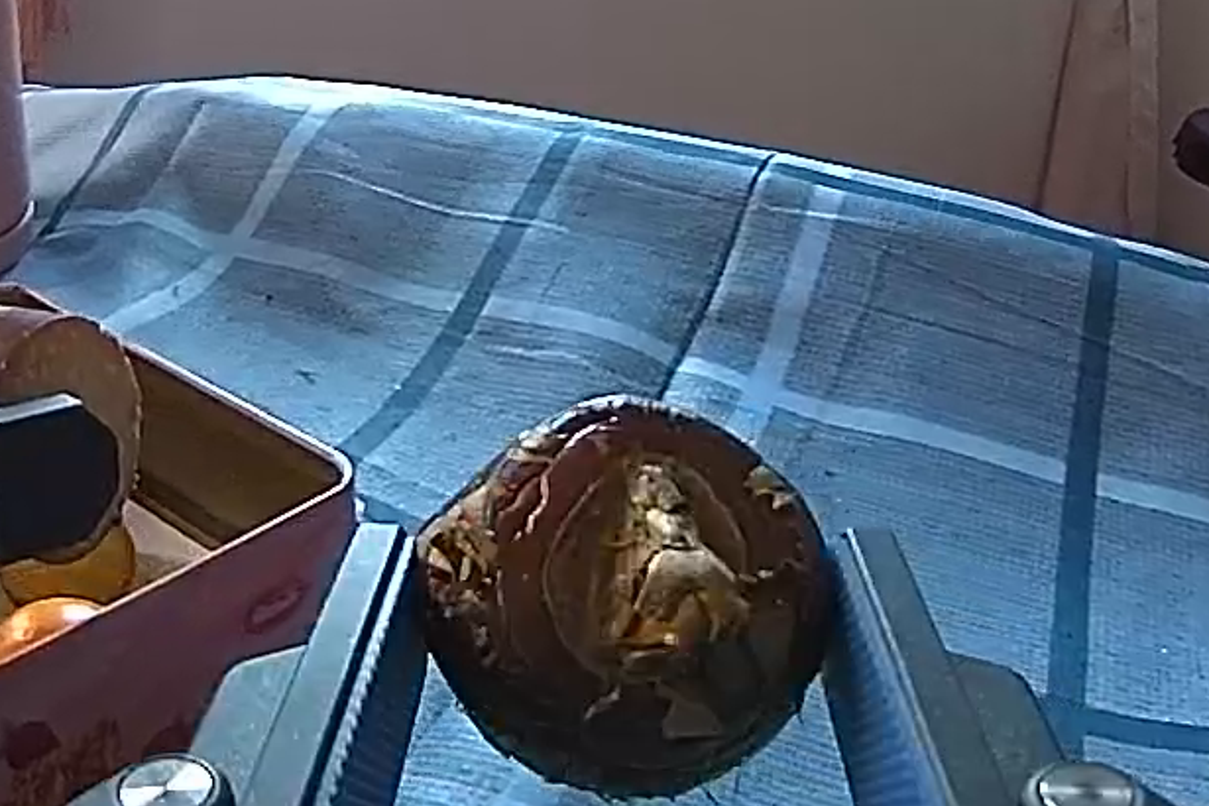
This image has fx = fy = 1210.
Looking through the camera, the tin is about 27.7 centimeters away.
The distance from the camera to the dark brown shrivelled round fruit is 10.4 centimeters.
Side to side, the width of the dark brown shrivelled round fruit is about 3.8 centimeters.
